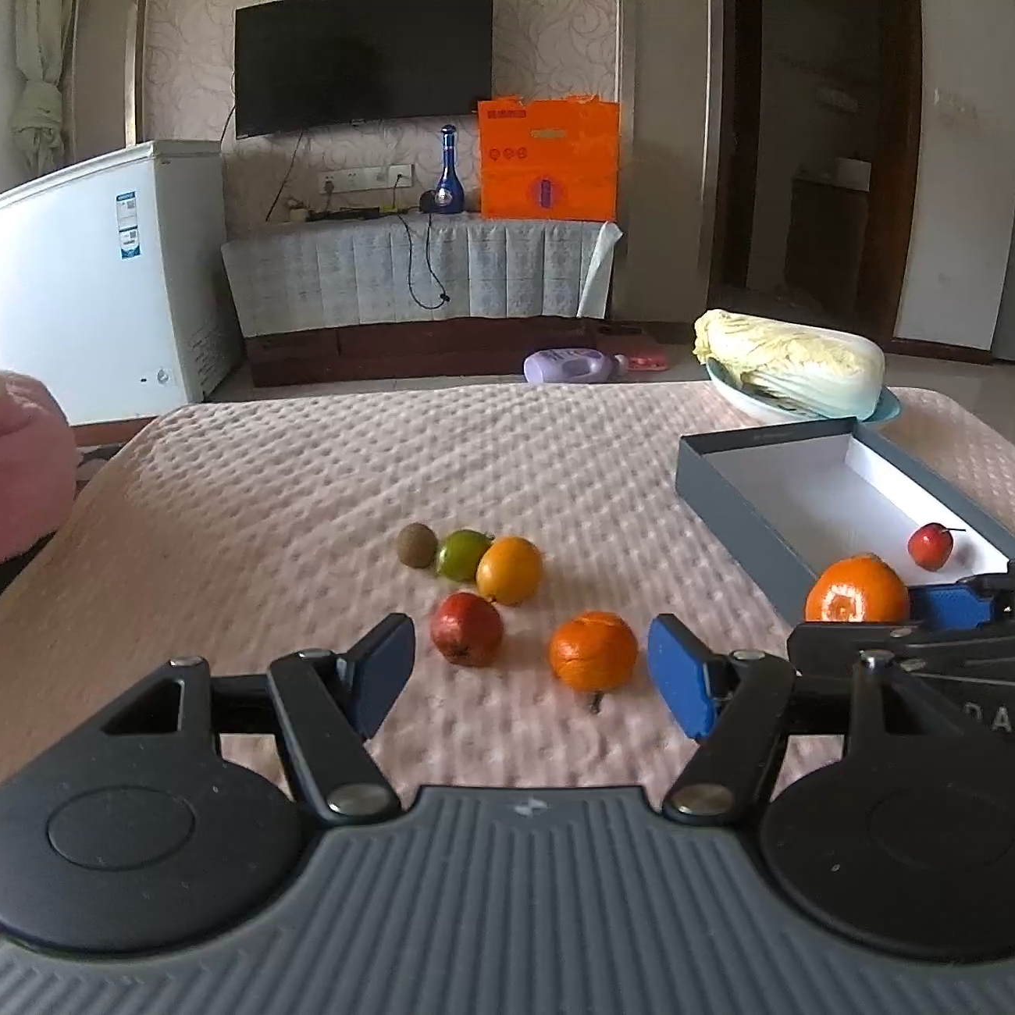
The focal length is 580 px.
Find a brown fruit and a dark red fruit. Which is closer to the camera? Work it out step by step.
Brown fruit: at (415, 545), depth ≈ 32.6 cm
Dark red fruit: at (466, 629), depth ≈ 25.8 cm
Compare the depths: 25.8 < 32.6
Answer: dark red fruit
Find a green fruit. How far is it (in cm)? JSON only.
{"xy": [461, 555], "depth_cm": 31.3}
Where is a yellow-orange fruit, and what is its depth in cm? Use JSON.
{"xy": [509, 571], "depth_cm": 29.8}
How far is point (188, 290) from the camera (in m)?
1.488
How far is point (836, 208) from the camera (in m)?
2.660
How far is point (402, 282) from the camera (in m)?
1.653
